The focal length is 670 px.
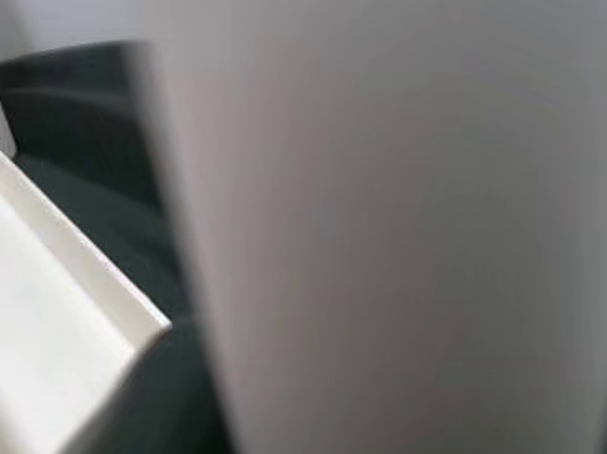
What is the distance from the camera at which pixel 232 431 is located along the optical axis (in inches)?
2.47

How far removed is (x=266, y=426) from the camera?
0.191 ft

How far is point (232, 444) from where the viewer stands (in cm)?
6.3

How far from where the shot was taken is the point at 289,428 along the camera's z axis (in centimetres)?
5.6
